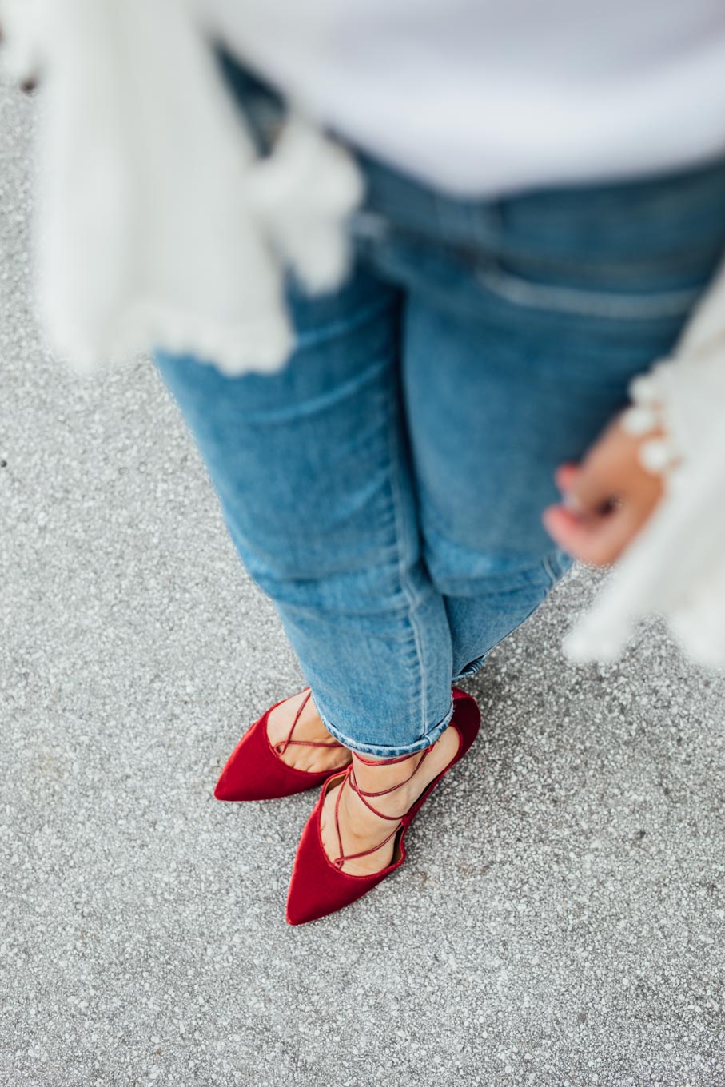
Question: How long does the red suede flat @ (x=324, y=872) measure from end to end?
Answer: 9 inches

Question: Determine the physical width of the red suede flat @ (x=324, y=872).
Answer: 3 inches

